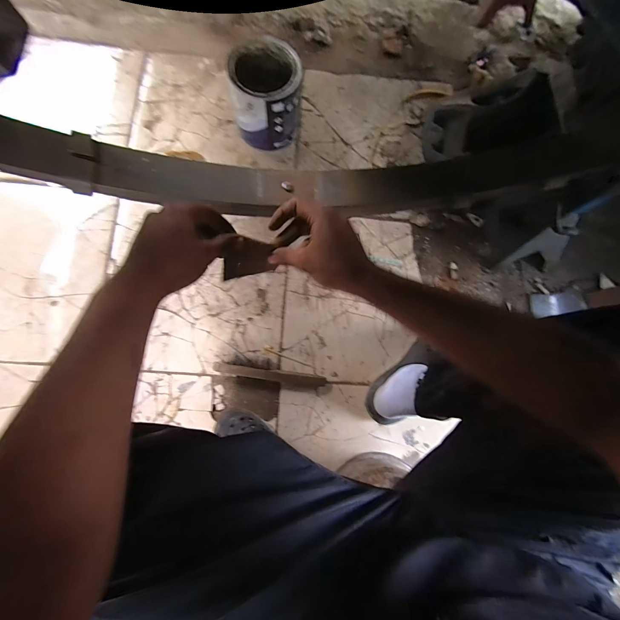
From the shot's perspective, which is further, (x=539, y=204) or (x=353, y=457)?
(x=539, y=204)

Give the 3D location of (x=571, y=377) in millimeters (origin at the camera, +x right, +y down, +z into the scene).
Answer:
(228, 59, 261)

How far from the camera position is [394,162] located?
0.751 metres

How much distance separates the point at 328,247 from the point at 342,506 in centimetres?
28.9

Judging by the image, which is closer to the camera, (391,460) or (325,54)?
(391,460)

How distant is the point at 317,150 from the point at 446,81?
15.58 inches

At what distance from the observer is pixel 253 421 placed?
595 mm

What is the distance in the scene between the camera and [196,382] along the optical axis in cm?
63.3

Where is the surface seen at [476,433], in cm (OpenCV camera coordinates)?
(24.2, 17.9, 43.4)

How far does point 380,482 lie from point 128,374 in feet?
1.515

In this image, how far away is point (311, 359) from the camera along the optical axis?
0.661 metres

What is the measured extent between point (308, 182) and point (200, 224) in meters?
0.206

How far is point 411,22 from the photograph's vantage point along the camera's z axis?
2.563ft

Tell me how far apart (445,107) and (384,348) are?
0.558 metres

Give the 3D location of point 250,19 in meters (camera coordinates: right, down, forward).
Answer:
(-0.150, -0.736, 0.756)

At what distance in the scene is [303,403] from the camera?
638 mm

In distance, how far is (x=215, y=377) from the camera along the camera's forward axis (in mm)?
646

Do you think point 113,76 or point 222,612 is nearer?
point 222,612

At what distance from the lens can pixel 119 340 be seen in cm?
22.4

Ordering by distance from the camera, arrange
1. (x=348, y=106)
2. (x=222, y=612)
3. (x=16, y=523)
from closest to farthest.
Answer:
(x=16, y=523)
(x=222, y=612)
(x=348, y=106)

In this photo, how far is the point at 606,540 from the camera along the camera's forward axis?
318mm

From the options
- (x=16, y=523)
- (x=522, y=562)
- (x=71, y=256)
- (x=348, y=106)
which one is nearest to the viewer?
(x=16, y=523)

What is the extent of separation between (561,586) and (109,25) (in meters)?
1.267
